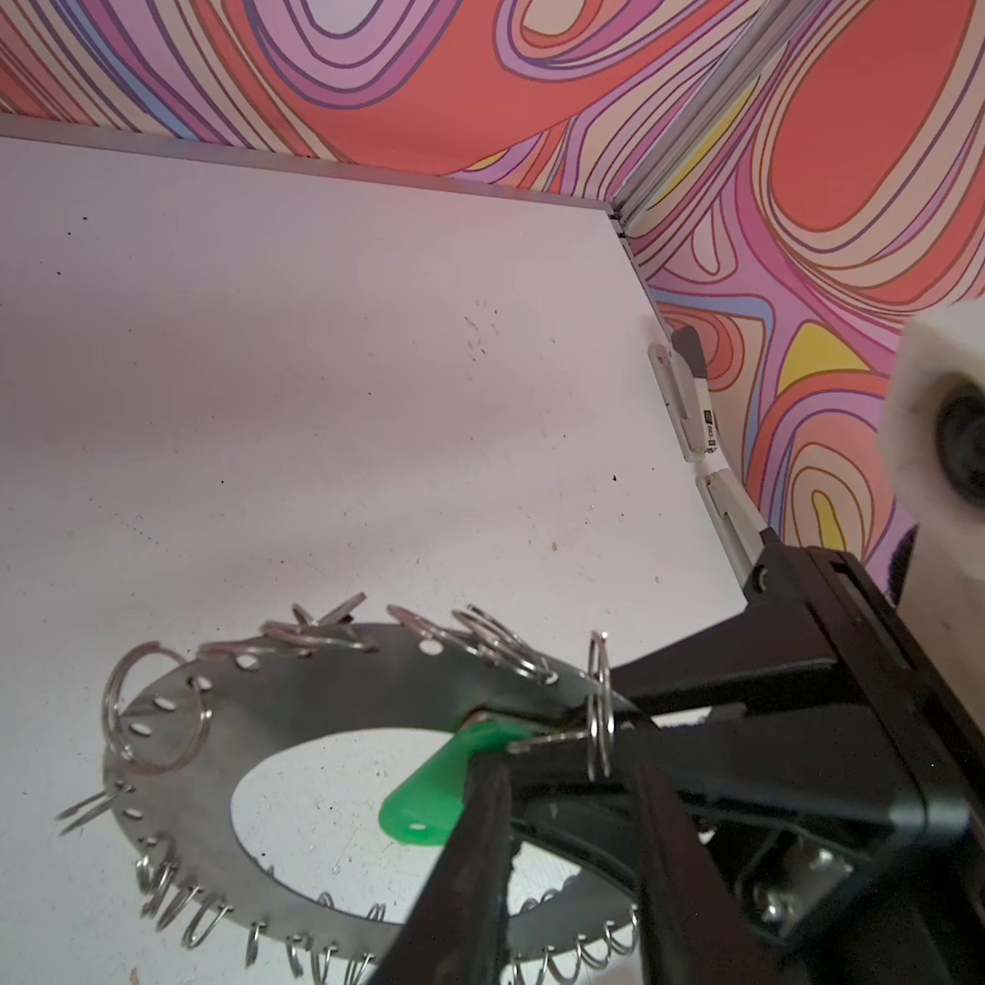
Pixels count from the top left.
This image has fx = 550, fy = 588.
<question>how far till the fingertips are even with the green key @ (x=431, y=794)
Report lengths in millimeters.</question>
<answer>around 16 mm</answer>
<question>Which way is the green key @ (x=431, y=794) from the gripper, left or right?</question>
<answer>left</answer>
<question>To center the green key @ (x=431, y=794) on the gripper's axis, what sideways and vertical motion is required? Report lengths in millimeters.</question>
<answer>left 30 mm, then down 22 mm</answer>
